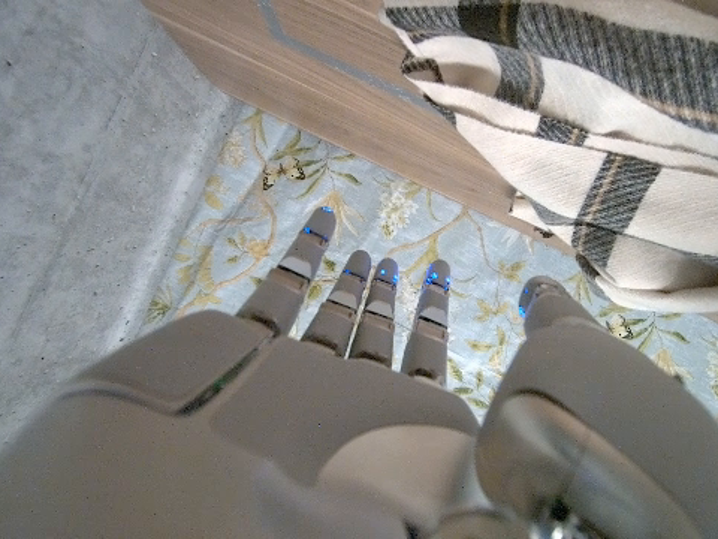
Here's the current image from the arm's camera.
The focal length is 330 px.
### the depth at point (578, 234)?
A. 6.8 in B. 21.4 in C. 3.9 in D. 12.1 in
D. 12.1 in

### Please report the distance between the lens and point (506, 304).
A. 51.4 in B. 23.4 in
B. 23.4 in

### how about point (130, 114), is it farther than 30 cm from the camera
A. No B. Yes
B. Yes

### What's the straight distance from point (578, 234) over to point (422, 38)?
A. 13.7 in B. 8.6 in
B. 8.6 in

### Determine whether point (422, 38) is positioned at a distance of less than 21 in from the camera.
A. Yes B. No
A. Yes

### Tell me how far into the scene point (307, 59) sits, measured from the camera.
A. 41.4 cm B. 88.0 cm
A. 41.4 cm

